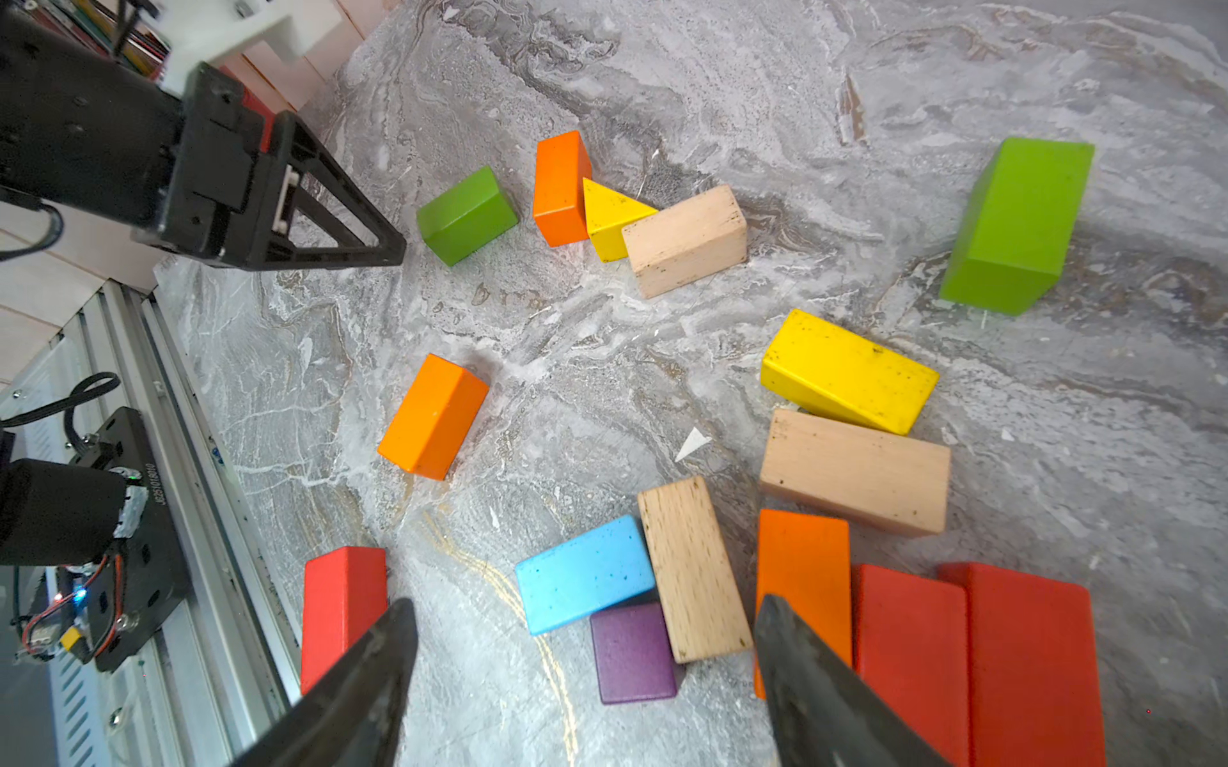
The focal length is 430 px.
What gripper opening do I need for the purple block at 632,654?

0.030 m

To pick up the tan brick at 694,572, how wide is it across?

0.029 m

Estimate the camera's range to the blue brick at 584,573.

0.180 m

